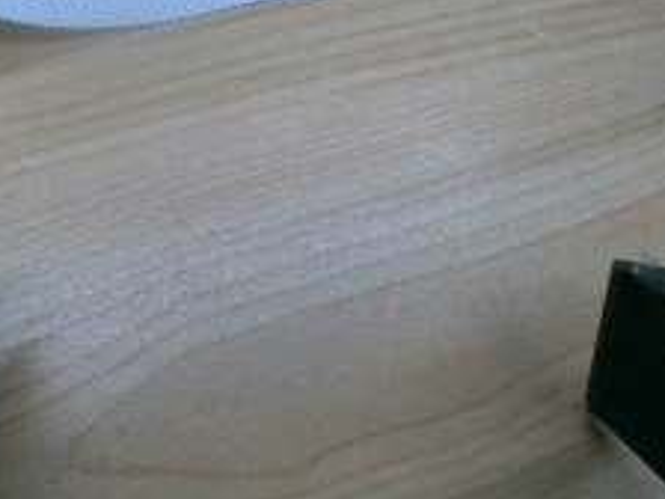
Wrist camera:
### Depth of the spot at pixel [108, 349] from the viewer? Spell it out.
four inches

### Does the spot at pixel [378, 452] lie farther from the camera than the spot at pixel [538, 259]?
no

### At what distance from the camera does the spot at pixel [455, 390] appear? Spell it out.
four inches

